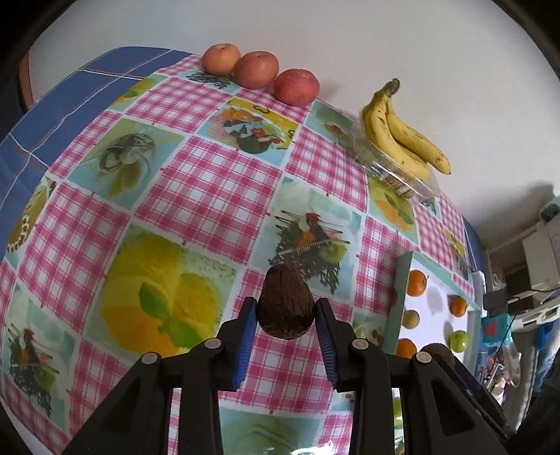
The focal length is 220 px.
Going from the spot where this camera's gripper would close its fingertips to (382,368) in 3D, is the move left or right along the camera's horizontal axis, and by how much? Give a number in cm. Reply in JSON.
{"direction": "right", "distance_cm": 3.3}

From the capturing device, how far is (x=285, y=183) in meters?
0.24

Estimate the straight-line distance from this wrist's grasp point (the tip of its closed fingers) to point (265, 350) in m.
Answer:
0.07

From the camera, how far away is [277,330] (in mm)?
109

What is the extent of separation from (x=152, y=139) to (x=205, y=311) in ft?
0.68

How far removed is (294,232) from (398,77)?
1.237 ft

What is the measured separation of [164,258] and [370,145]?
292mm

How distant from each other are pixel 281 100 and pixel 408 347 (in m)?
0.41

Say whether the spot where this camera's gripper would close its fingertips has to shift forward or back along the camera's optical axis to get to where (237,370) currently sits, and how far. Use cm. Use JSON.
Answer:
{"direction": "back", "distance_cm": 6.5}

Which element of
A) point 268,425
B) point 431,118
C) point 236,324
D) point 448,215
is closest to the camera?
point 236,324

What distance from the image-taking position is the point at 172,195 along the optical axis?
7.47 inches

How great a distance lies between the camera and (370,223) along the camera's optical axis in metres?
0.27

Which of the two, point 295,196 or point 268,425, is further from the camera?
point 295,196

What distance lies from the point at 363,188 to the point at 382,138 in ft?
0.27

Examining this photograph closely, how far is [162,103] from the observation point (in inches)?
8.59

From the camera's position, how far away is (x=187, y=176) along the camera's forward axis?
0.662 ft

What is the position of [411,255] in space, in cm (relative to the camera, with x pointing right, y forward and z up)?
(16.4, 24.2, -1.2)

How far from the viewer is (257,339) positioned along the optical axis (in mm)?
175

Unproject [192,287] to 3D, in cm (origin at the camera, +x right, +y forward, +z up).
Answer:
(-7.7, 17.0, -3.5)

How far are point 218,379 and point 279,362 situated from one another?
0.420ft

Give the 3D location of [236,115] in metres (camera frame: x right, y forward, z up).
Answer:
(-0.065, 0.253, 0.181)

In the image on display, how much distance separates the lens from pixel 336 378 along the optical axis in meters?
0.06

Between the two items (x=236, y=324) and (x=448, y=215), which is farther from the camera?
(x=448, y=215)

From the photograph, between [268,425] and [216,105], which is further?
[216,105]

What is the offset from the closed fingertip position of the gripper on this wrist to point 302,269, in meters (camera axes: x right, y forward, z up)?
(0.020, 0.085, 0.011)

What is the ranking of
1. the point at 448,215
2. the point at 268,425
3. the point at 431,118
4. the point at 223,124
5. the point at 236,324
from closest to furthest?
the point at 236,324
the point at 268,425
the point at 223,124
the point at 431,118
the point at 448,215

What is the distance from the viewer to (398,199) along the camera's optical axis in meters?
0.33
